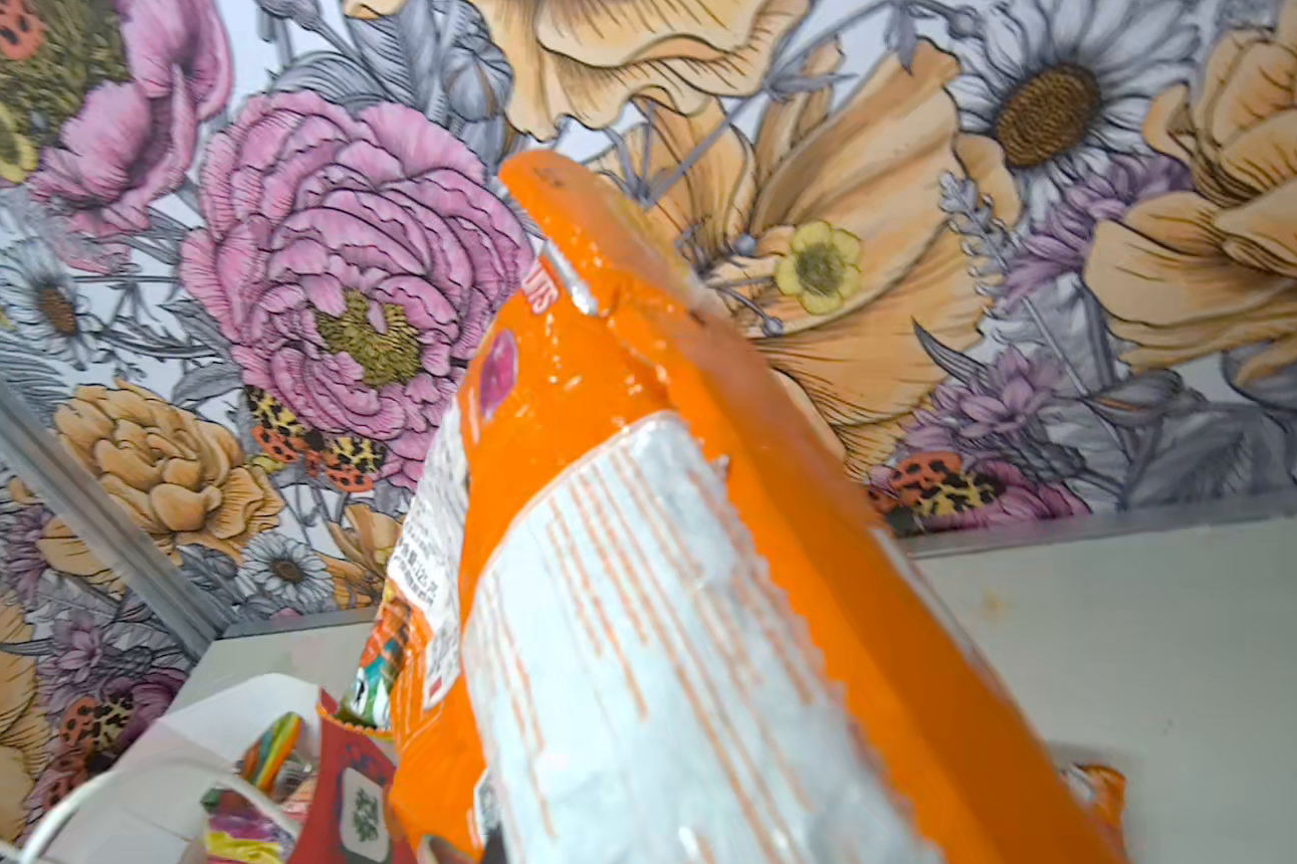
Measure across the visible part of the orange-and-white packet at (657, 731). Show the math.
Physical size ≈ 5.2 cm
Edges: (506, 841), (901, 555)
Size in pixels = sqrt((901 - 506)^2 + (841 - 555)^2) = 488 px
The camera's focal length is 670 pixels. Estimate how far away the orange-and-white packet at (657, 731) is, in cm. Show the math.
Distance from the camera = focal length * physical size / size in pixels = 670 * 5.2 / 488 = 7.1 cm
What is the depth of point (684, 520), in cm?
7.5
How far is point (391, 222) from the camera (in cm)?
53.8
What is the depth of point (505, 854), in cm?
8.1
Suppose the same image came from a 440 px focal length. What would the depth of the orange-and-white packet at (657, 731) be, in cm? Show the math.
Distance from the camera = focal length * physical size / size in pixels = 440 * 5.2 / 488 = 4.7 cm
